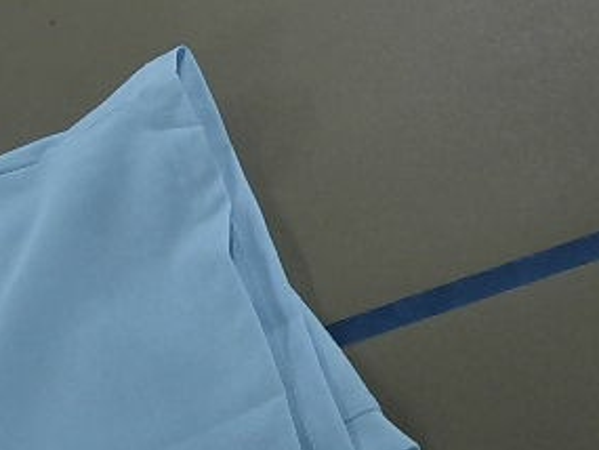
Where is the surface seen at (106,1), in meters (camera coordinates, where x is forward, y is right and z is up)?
(0.454, -0.092, 0.106)

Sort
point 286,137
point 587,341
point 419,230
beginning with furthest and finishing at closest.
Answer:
point 286,137, point 419,230, point 587,341

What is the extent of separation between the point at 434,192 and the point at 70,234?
0.156 m

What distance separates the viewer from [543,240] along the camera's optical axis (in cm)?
37.1

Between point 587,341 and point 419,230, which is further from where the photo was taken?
point 419,230

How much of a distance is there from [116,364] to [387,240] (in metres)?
0.119

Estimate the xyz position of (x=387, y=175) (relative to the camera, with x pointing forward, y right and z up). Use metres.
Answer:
(0.394, 0.036, 0.020)

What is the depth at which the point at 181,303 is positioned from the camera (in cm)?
39.8

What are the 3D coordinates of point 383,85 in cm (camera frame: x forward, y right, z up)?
(40.6, 3.6, 5.9)

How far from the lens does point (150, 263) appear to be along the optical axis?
40.7cm

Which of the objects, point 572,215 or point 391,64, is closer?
point 572,215

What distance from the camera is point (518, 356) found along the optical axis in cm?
36.2

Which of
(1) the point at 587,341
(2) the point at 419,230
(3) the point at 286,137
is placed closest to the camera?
(1) the point at 587,341

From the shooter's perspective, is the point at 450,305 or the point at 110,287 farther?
the point at 110,287

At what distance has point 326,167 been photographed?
401 mm

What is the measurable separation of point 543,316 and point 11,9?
0.287 metres

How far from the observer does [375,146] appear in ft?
1.310

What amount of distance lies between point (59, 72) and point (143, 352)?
0.140 meters

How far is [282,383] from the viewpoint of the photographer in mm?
378

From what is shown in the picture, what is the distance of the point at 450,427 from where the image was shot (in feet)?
1.181

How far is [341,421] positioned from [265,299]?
5.5cm

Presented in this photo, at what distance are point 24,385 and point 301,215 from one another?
0.132 metres

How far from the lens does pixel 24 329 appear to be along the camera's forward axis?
0.412m
